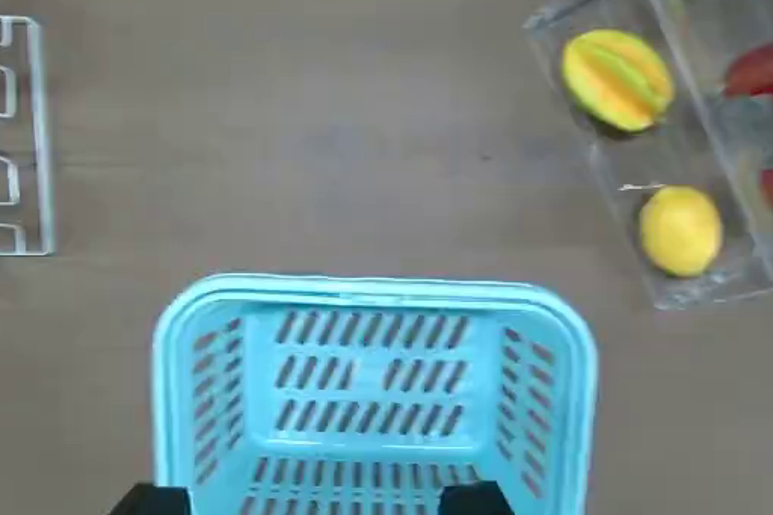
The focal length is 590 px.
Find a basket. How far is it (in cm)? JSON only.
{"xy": [323, 403], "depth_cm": 61.5}
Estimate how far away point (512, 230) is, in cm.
58.3
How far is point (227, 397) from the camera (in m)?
0.550
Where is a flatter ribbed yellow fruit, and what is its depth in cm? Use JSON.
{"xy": [615, 74], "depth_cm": 50.1}
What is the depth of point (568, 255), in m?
0.586
